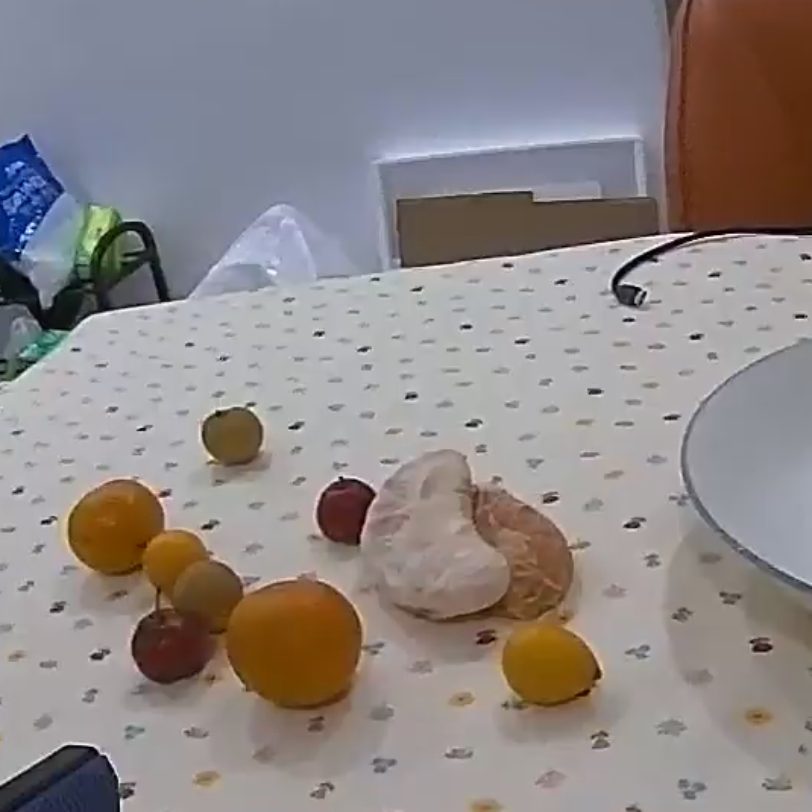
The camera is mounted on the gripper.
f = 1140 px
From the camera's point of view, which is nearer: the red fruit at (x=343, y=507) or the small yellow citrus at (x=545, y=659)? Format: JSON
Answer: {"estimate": "small yellow citrus"}
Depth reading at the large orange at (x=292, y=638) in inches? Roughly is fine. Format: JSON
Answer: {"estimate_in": 13}
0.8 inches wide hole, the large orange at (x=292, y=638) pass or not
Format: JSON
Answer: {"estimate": false}
